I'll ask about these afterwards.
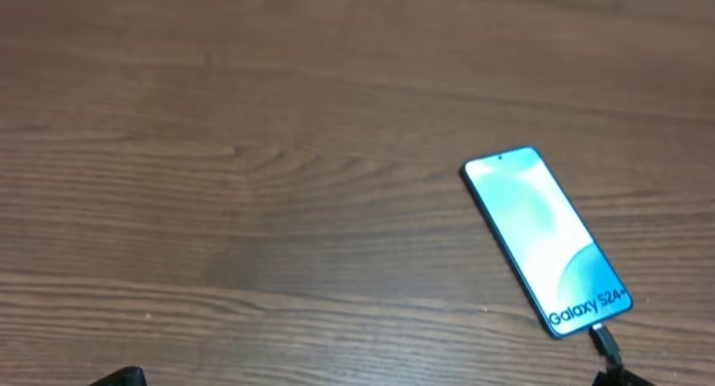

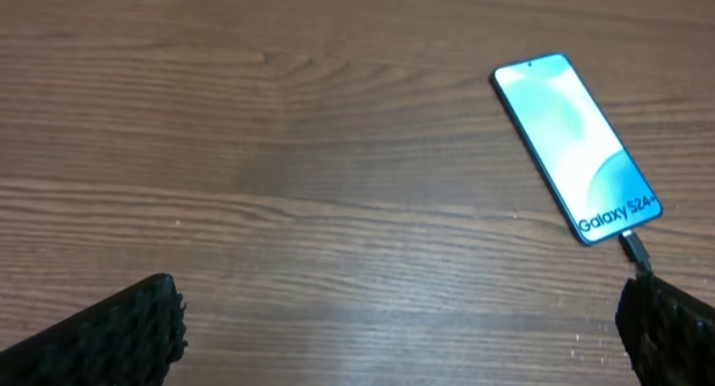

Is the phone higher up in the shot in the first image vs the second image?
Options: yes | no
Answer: no
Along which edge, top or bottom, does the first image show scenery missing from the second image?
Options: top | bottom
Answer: top
